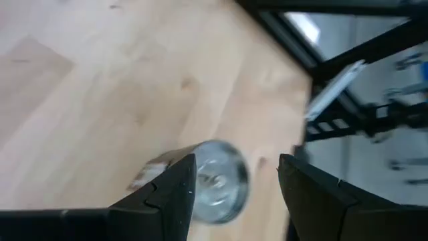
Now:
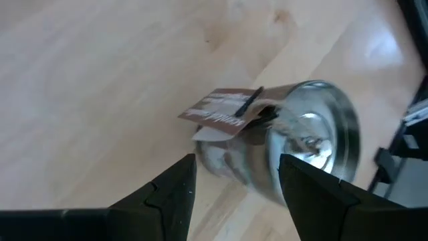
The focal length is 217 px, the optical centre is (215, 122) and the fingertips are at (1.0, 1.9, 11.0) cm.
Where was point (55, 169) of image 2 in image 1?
out of view
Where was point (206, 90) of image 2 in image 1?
[144, 155]
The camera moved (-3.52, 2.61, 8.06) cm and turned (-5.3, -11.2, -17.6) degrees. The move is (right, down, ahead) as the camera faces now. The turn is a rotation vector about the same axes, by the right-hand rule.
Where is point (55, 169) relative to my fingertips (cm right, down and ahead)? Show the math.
Match in image 1: out of view, so can't triangulate
Estimated depth ≈ 13.9 cm
Right of the camera ≈ -10.4 cm
Down from the camera ≈ 3.0 cm
Offset = (right, down, depth) − fingertips = (-10.4, 3.0, 13.9) − (1.0, 1.9, 11.0) = (-11.4, 1.1, 2.9) cm
Between the fingers? no
